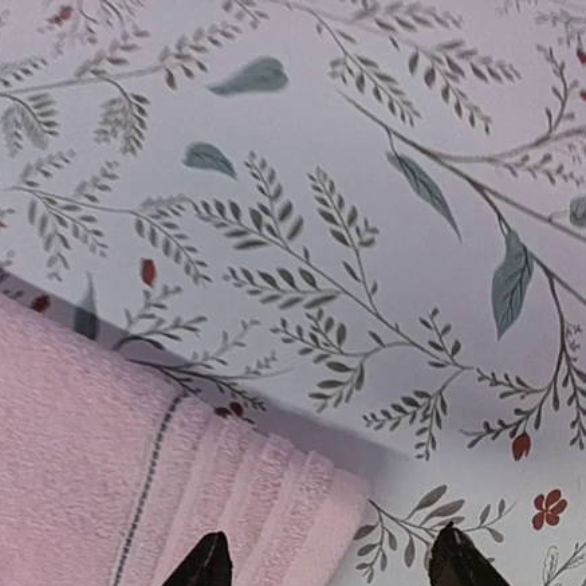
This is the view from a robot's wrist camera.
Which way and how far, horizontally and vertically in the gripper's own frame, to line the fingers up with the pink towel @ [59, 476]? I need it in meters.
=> You'd move 0.108 meters left and 0.037 meters down.
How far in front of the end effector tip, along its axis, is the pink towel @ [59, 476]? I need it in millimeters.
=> I'd say 52 millimeters.
